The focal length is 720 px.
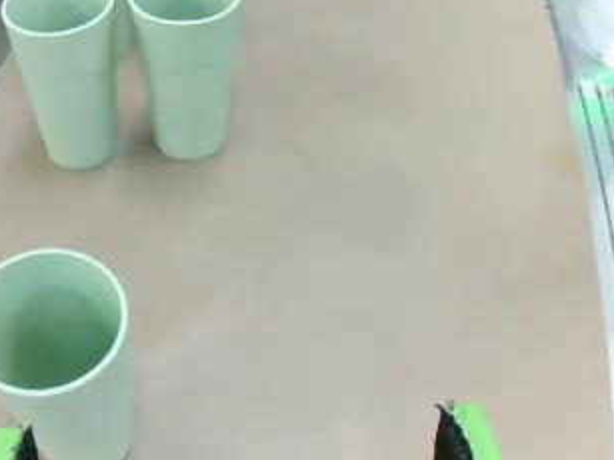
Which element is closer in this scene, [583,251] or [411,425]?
[411,425]

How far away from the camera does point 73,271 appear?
38.4cm

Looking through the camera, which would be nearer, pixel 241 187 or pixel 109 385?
pixel 109 385

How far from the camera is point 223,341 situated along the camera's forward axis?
53.8 centimetres

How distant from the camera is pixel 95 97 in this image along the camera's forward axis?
56.9 cm

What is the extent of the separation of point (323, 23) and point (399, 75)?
0.115 metres

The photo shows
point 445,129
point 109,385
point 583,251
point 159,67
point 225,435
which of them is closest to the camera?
point 109,385

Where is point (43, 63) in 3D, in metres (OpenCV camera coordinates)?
(-0.200, -0.130, 0.519)

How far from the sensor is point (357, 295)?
1.896 ft

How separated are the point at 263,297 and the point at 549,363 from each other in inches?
9.31

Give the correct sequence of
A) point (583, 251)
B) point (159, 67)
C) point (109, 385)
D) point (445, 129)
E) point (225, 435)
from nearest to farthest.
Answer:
point (109, 385) < point (225, 435) < point (159, 67) < point (583, 251) < point (445, 129)

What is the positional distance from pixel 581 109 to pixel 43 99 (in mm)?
734

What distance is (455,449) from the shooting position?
12.5 cm

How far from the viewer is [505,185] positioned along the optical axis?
670 millimetres

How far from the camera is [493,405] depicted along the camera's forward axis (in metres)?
0.528

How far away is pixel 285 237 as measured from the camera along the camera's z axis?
0.606 meters

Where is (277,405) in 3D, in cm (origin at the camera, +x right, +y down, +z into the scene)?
(-2.0, 12.6, 51.0)

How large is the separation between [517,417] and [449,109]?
0.334m

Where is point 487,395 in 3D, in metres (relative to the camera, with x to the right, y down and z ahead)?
(0.140, 0.124, 0.533)

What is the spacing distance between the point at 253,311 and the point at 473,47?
0.434 metres

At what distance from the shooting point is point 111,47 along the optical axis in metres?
0.548

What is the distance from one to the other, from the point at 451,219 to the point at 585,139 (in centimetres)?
40.2

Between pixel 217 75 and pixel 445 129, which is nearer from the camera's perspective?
pixel 217 75
